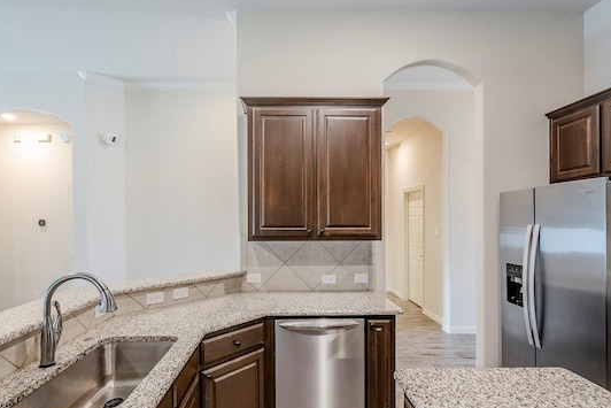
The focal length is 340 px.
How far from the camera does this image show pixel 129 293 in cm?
211

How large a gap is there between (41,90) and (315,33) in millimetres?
3440

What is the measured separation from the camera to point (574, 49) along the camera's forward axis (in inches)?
118

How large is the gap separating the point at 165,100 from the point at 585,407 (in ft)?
15.4

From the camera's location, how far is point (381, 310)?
7.46ft

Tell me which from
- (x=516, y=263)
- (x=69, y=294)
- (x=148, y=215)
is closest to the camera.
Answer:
(x=69, y=294)

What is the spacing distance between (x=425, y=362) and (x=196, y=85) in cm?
427

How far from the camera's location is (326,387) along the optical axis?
2.21 meters

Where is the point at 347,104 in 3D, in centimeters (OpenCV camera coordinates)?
(31, -75, 261)

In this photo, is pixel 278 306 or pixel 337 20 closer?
pixel 278 306

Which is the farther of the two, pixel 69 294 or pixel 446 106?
pixel 446 106

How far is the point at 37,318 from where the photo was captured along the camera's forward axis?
145 cm

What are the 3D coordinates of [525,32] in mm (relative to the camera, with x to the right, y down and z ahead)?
(1837, -1429, 3004)

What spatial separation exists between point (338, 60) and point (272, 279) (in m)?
1.93

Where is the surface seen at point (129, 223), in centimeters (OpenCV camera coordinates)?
(-230, 26, 425)

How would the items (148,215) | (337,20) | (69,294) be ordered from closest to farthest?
(69,294) → (337,20) → (148,215)

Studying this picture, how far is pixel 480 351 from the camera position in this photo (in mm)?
2811

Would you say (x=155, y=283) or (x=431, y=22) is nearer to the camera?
(x=155, y=283)

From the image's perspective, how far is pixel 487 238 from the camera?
2.83 meters

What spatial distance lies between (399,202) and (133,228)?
479 cm

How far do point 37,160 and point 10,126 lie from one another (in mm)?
688

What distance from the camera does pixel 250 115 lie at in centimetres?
256

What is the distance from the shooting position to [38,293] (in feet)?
16.6
